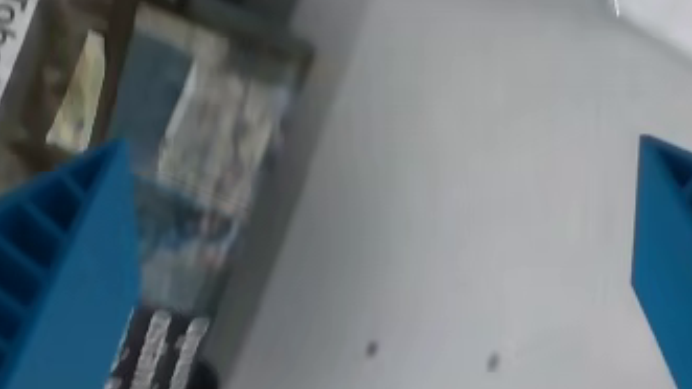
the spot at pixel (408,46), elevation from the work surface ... 0.000 m
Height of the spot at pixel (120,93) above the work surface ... 0.020 m
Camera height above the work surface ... 0.319 m
